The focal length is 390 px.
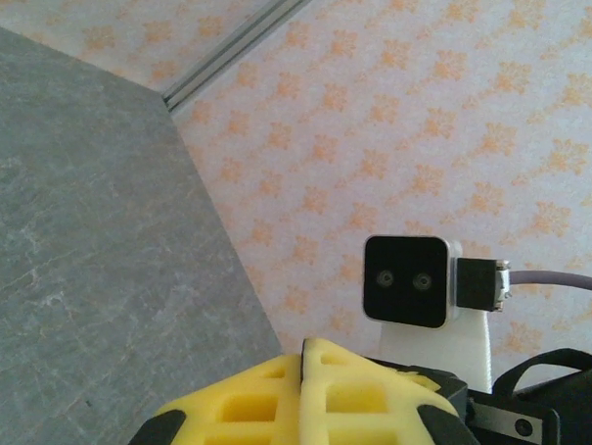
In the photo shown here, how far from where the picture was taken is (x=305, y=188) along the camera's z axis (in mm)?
712

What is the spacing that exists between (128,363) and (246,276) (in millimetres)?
296

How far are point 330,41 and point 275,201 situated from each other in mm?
306

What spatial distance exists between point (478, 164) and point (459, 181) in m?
0.038

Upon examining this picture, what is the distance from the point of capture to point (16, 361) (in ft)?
1.035

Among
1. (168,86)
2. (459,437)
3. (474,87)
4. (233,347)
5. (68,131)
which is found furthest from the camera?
(168,86)

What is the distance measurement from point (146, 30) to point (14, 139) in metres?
0.317

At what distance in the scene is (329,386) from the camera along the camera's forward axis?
0.233 feet

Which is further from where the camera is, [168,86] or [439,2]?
[168,86]

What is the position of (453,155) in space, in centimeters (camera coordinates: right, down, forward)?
(25.4, -10.8, 61.6)

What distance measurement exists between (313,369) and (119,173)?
1.749ft

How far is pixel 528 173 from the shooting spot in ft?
1.894

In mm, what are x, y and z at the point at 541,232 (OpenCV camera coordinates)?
(369, 15, 573)

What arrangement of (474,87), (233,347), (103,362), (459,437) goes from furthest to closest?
(474,87), (233,347), (103,362), (459,437)

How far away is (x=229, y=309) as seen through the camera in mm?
594

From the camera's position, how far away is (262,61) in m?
0.741

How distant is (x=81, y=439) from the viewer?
0.327 metres

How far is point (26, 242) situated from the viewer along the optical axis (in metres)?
0.374

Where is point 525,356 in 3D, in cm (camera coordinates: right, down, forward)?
(35.5, 20.6, 58.9)

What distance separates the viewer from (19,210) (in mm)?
384

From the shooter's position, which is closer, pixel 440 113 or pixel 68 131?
pixel 68 131

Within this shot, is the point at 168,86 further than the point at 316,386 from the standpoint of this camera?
Yes

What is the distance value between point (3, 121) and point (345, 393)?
0.503 meters
